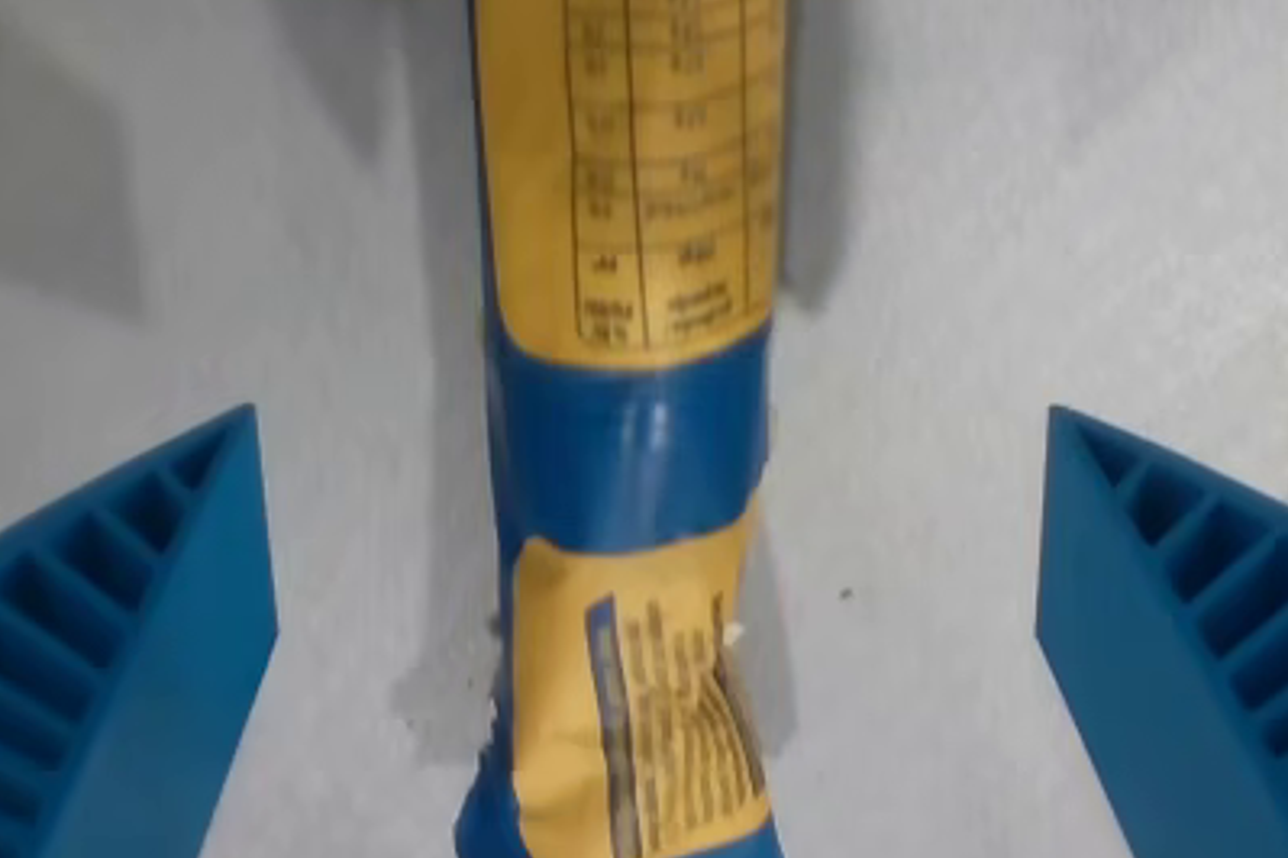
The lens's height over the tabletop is 223 millimetres.
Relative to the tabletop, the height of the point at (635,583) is 35 millimetres.
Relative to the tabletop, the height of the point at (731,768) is 27 millimetres.
